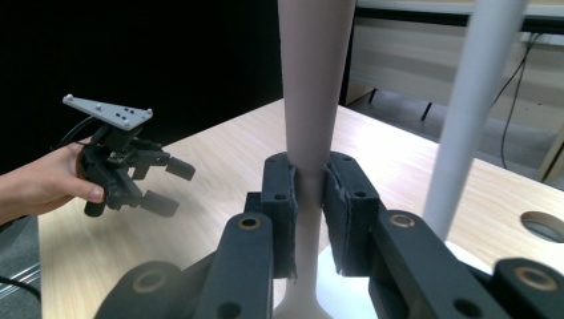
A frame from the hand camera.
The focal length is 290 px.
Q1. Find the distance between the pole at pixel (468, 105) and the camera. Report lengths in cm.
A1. 14.0

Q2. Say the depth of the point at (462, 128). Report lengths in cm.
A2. 14.8

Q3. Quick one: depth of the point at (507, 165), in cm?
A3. 146.8

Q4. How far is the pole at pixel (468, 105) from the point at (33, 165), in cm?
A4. 44.4

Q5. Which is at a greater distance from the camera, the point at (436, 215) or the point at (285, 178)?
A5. point at (436, 215)

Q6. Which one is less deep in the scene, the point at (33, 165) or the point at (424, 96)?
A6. point at (33, 165)

